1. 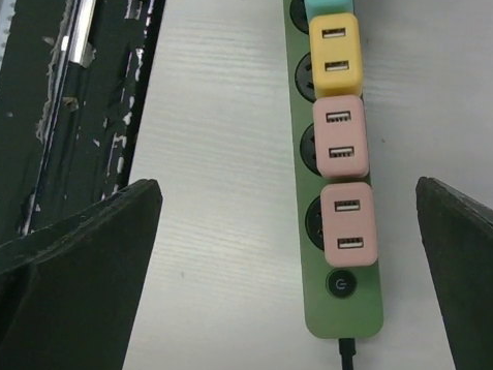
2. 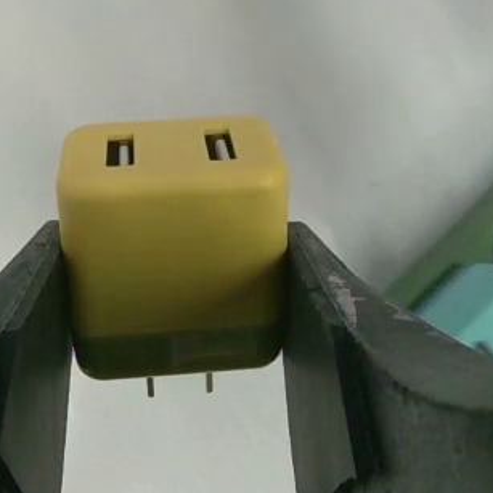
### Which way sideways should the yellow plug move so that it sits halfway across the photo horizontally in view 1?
left

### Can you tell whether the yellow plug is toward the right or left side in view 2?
left

